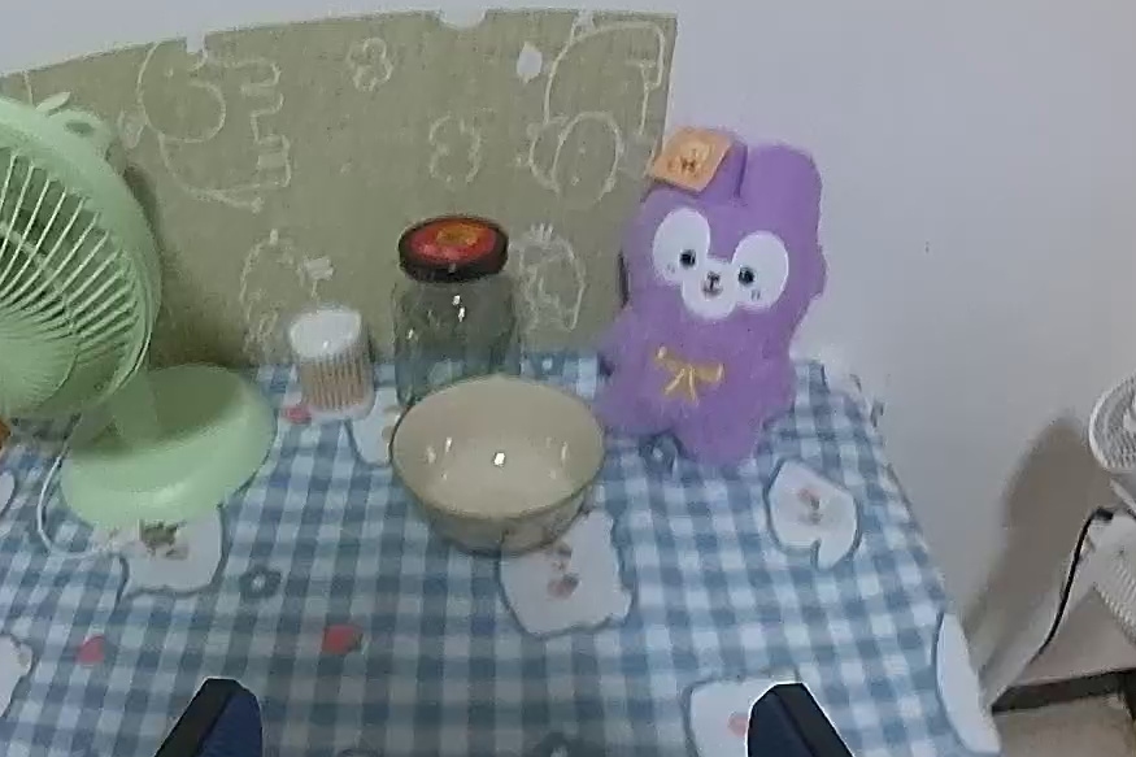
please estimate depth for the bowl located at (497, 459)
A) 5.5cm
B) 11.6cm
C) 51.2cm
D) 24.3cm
C
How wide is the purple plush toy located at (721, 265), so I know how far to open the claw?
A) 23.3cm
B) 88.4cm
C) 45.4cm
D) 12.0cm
D
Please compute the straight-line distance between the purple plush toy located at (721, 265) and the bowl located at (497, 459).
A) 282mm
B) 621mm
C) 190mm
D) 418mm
C
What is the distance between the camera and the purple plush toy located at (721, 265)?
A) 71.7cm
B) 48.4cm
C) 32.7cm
B
